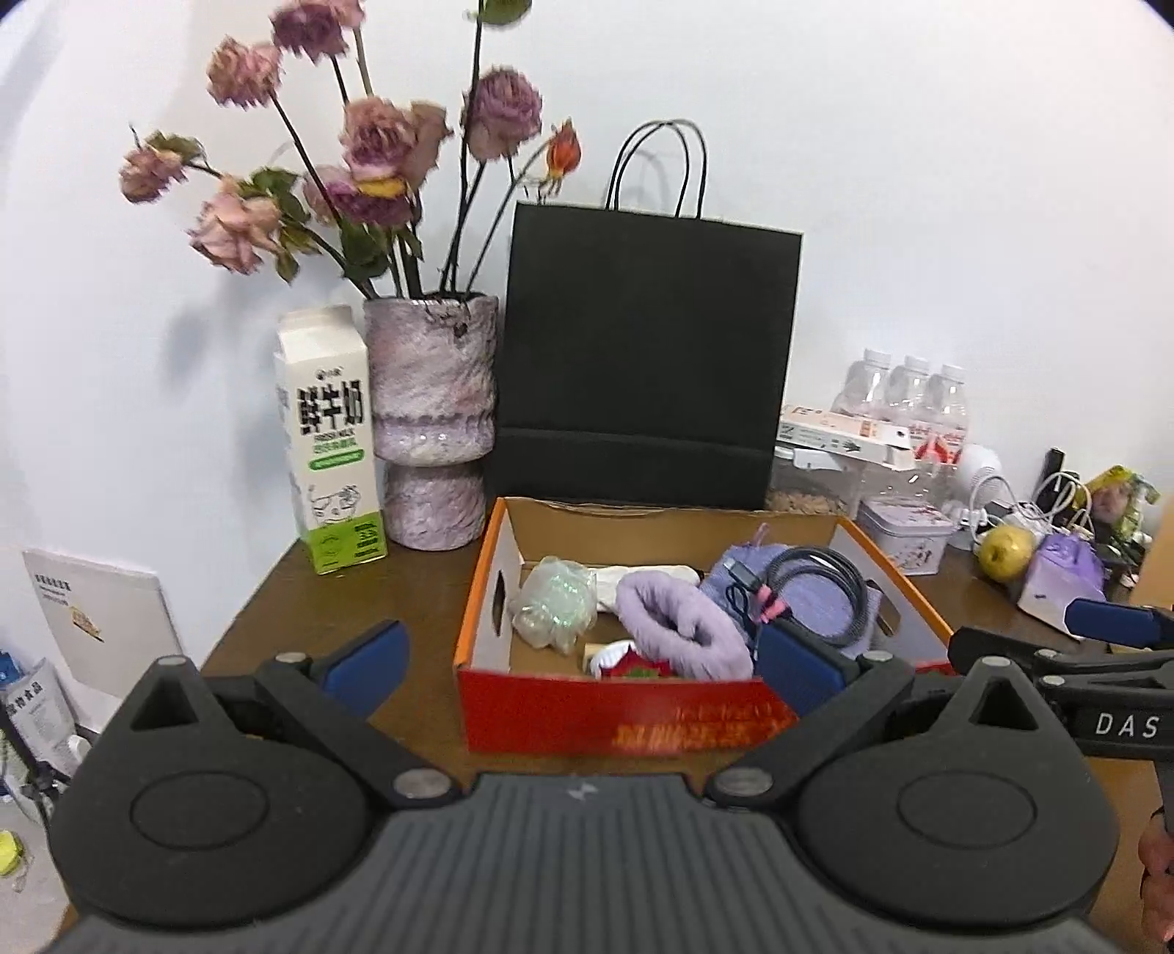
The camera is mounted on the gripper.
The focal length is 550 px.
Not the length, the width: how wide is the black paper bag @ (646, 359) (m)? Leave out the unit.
0.251
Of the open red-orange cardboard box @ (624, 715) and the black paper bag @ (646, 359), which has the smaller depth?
open red-orange cardboard box
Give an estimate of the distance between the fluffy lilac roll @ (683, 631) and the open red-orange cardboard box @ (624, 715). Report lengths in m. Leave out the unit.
0.068
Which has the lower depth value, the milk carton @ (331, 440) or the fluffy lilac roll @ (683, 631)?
fluffy lilac roll
